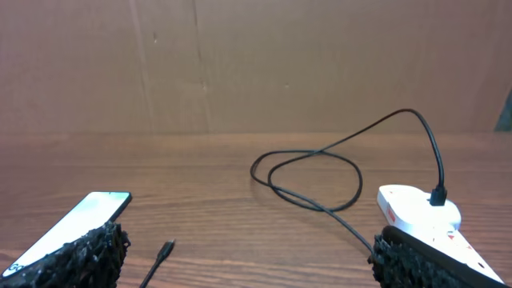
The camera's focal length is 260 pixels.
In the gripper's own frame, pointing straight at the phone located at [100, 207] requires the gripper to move down.
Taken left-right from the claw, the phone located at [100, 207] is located 0.23 metres left.
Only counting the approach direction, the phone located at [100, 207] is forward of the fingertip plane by 0.24 metres.
